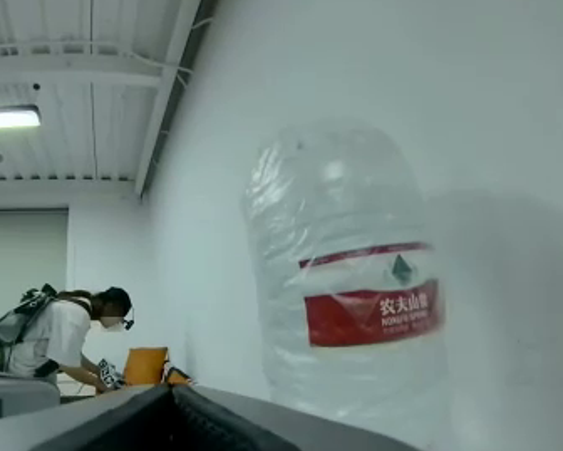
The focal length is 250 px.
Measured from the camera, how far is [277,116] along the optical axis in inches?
34.02

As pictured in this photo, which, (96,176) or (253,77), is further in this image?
(96,176)

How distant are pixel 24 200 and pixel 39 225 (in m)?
0.40

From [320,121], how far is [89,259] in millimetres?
3056

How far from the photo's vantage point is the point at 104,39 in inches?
50.75

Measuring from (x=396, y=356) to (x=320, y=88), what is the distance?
670 millimetres

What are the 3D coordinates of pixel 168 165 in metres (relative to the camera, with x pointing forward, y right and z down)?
(2.136, -0.977, -0.574)

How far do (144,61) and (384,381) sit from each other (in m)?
2.03

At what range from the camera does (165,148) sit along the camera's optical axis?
231.6 centimetres

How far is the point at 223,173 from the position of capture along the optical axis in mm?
1182

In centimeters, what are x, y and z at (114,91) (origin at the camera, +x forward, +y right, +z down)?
(171.6, -126.9, -118.8)

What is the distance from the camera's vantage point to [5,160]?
5.687ft

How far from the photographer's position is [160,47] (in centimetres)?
153.9

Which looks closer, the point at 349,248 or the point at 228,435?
the point at 228,435

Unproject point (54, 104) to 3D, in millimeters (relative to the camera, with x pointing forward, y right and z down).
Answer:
(1526, -1803, -1152)

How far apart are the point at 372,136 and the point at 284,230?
6.85 inches

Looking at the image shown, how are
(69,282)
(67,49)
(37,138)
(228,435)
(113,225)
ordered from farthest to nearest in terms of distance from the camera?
(113,225), (69,282), (37,138), (67,49), (228,435)

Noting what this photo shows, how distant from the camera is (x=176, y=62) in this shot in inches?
59.57

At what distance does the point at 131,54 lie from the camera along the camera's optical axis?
1.45m

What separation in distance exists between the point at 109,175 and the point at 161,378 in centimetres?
258.3

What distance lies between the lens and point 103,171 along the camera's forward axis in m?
2.65

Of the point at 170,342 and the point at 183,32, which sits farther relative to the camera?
the point at 170,342

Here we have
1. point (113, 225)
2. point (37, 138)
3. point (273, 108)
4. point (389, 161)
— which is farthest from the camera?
point (113, 225)
